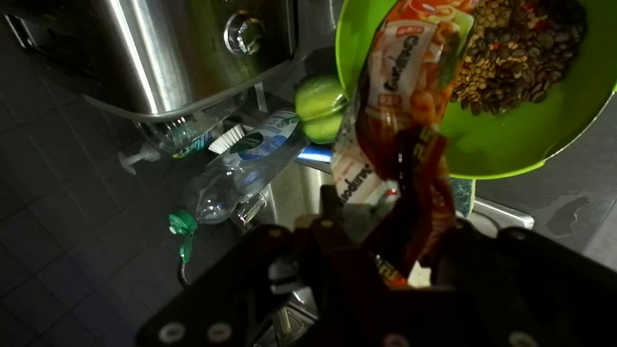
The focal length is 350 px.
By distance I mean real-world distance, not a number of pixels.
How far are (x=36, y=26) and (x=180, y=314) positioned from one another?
0.43 meters

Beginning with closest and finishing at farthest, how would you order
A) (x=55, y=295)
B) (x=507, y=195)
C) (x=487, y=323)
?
(x=487, y=323), (x=507, y=195), (x=55, y=295)

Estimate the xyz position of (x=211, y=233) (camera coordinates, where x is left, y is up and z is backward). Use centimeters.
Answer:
(21.0, -12.9, -75.9)

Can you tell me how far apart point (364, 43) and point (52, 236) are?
1.660ft

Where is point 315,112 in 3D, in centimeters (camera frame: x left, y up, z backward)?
(-0.7, 6.4, -36.5)

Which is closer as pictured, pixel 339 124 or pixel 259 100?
pixel 339 124

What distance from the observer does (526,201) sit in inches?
14.76

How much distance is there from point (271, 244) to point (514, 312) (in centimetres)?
6.8

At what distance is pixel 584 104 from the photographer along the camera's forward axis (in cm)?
24.5

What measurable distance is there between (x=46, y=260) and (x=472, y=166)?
1.876ft

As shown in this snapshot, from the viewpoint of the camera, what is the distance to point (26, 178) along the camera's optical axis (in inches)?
18.01

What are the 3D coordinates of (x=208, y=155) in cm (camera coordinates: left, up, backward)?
(20.1, 3.6, -70.8)

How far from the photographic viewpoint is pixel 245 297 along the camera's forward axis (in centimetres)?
9.6

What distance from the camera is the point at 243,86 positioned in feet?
1.17

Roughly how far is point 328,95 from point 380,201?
0.23 m

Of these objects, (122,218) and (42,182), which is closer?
(42,182)

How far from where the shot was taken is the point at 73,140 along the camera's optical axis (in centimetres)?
49.2

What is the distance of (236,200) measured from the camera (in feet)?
1.30

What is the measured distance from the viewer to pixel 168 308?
8.6cm

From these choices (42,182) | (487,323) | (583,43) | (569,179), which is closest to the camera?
(487,323)

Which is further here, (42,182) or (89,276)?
(89,276)

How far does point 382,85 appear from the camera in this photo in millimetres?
153

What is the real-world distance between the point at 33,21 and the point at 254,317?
34.8 centimetres
